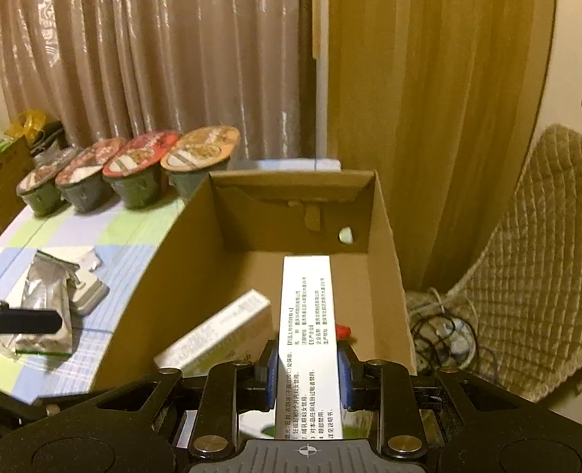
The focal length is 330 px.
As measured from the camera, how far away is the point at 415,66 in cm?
57.2

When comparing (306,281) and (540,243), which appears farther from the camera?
(540,243)

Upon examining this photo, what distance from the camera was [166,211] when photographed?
58.4 cm

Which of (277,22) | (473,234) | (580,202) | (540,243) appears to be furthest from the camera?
(277,22)

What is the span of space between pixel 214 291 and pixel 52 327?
0.245m

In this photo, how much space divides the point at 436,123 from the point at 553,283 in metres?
0.409

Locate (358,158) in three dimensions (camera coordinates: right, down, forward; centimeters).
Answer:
(14.7, -17.3, 70.6)

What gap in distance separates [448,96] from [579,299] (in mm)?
472

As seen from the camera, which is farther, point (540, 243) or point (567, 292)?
point (540, 243)

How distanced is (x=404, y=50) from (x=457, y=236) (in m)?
0.511

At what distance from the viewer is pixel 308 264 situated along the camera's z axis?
16.3 cm

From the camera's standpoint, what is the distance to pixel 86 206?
1.941ft

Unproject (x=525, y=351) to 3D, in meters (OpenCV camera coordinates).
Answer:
(0.469, 0.219, 0.513)

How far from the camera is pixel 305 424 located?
99 millimetres

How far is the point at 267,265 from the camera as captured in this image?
1.488ft

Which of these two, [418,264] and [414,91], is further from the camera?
[418,264]

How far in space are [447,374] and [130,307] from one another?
238 millimetres

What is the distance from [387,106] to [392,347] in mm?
539

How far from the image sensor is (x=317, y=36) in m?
0.876

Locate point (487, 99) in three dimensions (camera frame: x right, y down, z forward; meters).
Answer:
(0.422, -0.312, 0.592)

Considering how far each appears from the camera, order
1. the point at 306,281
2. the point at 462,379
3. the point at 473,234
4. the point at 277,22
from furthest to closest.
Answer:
1. the point at 277,22
2. the point at 473,234
3. the point at 306,281
4. the point at 462,379

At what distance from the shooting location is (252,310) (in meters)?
0.300

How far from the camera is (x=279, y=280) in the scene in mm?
432
